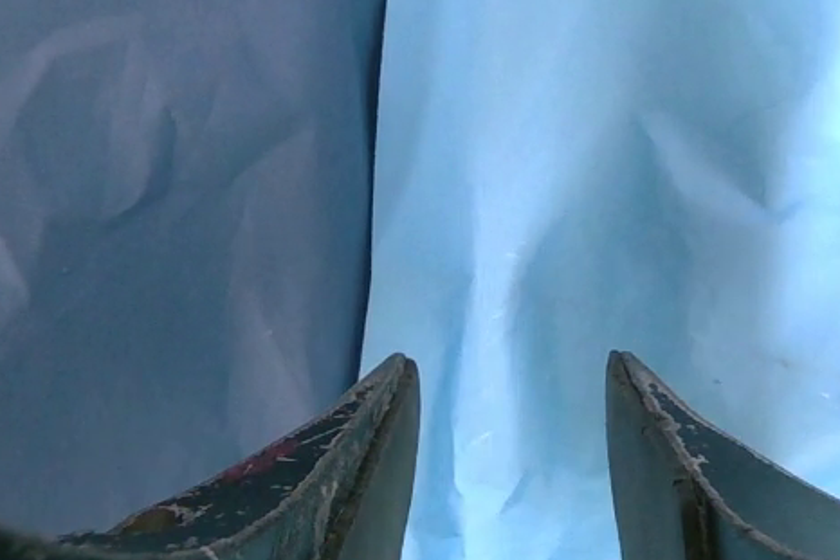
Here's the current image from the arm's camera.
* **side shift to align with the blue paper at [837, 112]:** Right 5.6 centimetres
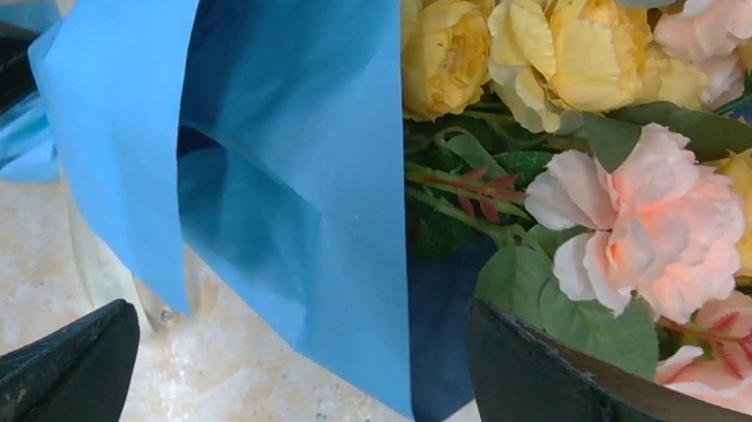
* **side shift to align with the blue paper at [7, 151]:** Left 17.6 centimetres
